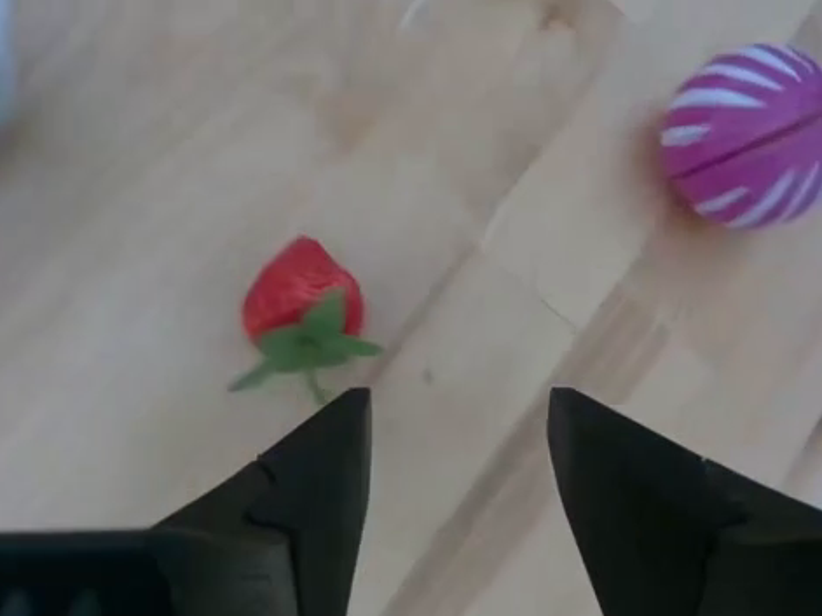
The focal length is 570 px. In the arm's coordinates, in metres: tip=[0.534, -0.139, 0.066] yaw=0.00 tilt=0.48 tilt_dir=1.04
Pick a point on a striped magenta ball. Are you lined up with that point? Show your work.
Striped magenta ball: pixel (754, 131)
Spot straight below the gripper: (394, 395)
Error right in the image ~ 0.094 m
Error up in the image ~ 0.074 m
Image right, in the arm's axes = (cos(yaw), sin(yaw)) = (cos(0.00), sin(0.00)) = (1.000, 0.000)
Image up, in the arm's axes = (-sin(yaw), cos(yaw)) = (0.000, 1.000)
Move = error right * image right + error up * image up = 0.094 * (1.000, 0.000) + 0.074 * (0.000, 1.000) = (0.094, 0.074) m
Target = tip + move = (0.534, -0.139) + (0.094, 0.074) = (0.628, -0.065) m
Distance to move = sqrt(0.094**2 + 0.074**2) = 0.120 m
Lined up (within 0.02 m)? 0.120 >= 0.02, so no
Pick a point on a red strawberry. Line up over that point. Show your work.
Red strawberry: pixel (304, 306)
Spot straight below the gripper: (394, 395)
Error right in the image ~ -0.029 m
Error up in the image ~ 0.024 m
Image right, in the arm's axes = (cos(yaw), sin(yaw)) = (cos(0.00), sin(0.00)) = (1.000, 0.000)
Image up, in the arm's axes = (-sin(yaw), cos(yaw)) = (0.000, 1.000)
Move = error right * image right + error up * image up = -0.029 * (1.000, 0.000) + 0.024 * (0.000, 1.000) = (-0.029, 0.024) m
Target = tip + move = (0.534, -0.139) + (-0.029, 0.024) = (0.505, -0.115) m
Distance to move = sqrt((-0.029)**2 + 0.024**2) = 0.038 m
Lined up before moving (within 0.02 m)? 0.038 >= 0.02, so no
